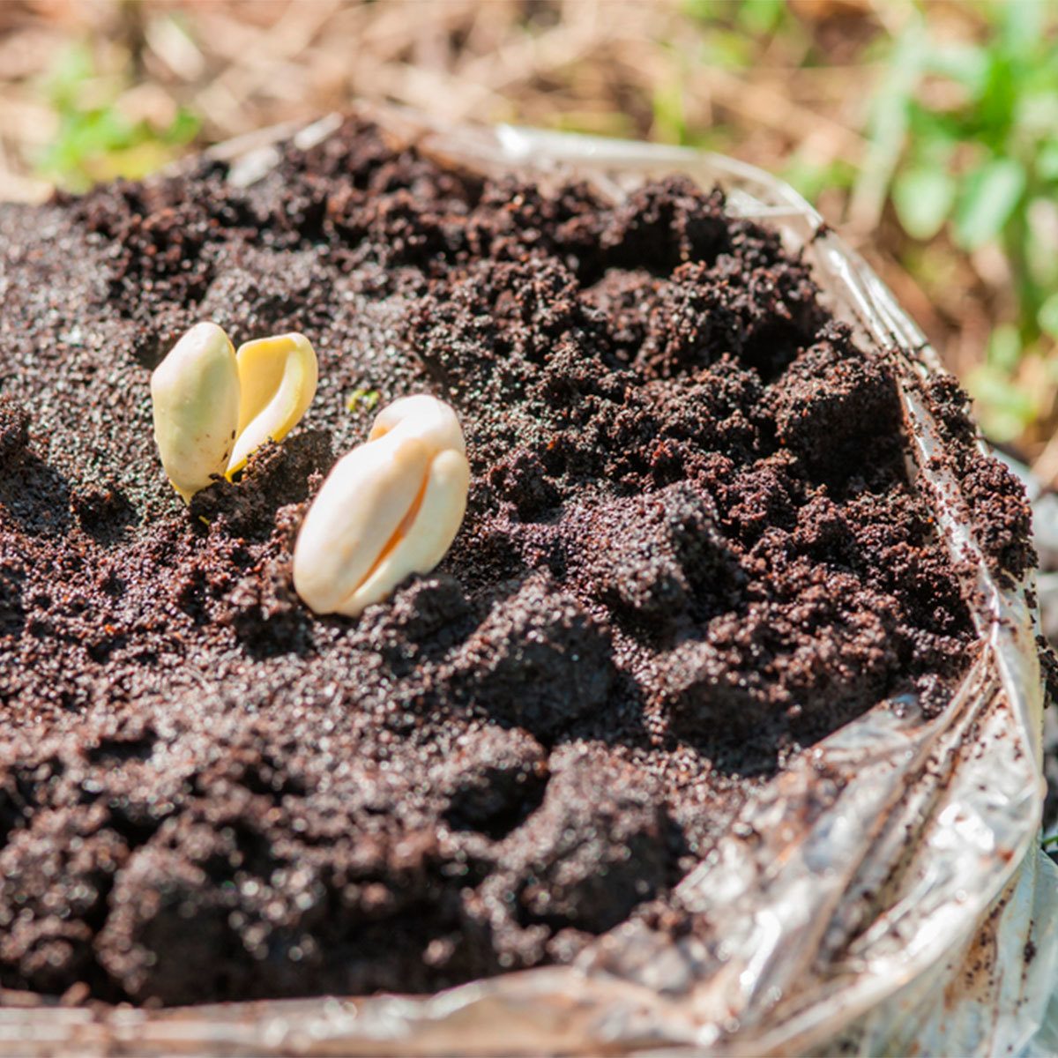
To grasp the pale yellow seed located at (385, 508), what opening width is needed?
1.3 cm
Find the distance between the green leaf located at (988, 201) and the pale yellow seed located at (385, 508).
A. 4.2 cm
B. 13.6 cm
C. 7.5 cm
B
how long the pale yellow seed located at (385, 508) in real life
A. 1.1 cm
B. 5.0 cm
C. 0.5 cm
D. 2.3 cm
D
Okay, the green leaf located at (988, 201) versus the pale yellow seed located at (385, 508): which one's closer to the camera?
A. the green leaf
B. the pale yellow seed
B
